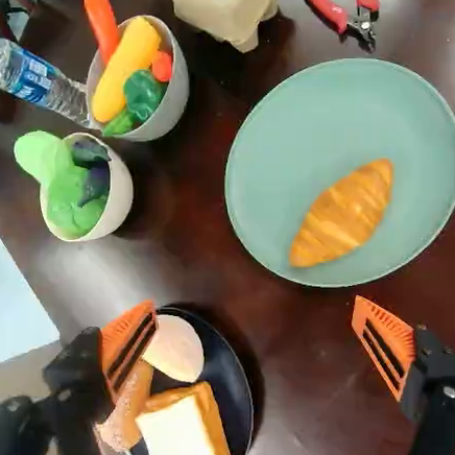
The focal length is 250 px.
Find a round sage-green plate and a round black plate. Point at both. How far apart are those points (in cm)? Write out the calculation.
Round sage-green plate: at (266, 153), depth: about 31.7 cm
Round black plate: at (229, 360), depth: about 33.1 cm
Gap across the image: about 27.4 cm
Depth gap = 33.1 - 31.7 = 1.4 cm
Straight-line distance = sqrt(gap across the image^2 + depth gap^2) = sqrt(27.4^2 + 1.4^2) = 27.4 cm
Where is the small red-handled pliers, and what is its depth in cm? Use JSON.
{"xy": [328, 12], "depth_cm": 29.3}
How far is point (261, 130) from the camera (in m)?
0.316
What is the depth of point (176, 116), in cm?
35.6
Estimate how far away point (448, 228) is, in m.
0.252
